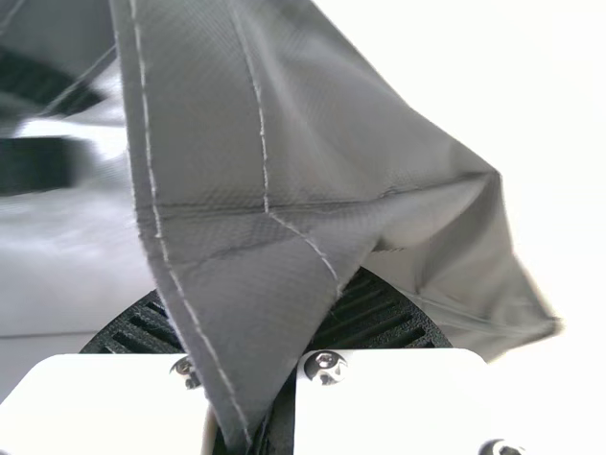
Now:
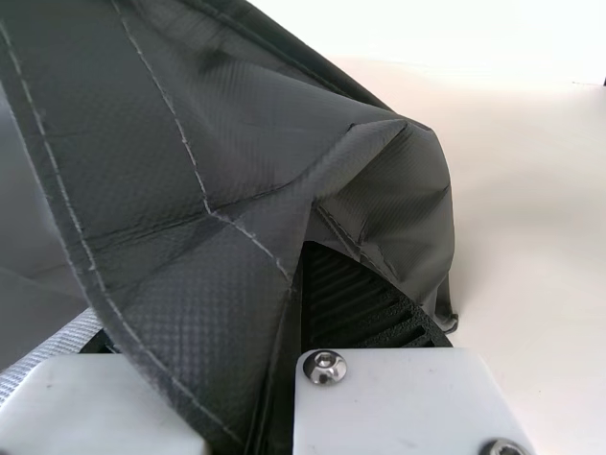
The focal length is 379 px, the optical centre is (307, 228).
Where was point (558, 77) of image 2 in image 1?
out of view
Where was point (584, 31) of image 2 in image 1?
out of view
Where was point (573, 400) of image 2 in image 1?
out of view
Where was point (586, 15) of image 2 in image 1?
out of view
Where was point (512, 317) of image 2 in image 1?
out of view
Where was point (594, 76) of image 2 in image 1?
out of view
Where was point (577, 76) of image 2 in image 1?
out of view
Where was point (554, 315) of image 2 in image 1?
out of view
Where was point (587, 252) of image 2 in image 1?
out of view
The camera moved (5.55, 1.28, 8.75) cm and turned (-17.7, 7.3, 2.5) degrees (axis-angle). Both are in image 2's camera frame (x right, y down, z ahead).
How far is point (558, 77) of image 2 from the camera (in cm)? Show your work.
Match in image 1: out of view, so can't triangulate
Depth ≈ 40.3 cm
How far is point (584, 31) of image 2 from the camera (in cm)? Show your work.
Match in image 1: out of view, so can't triangulate
Depth ≈ 34.7 cm
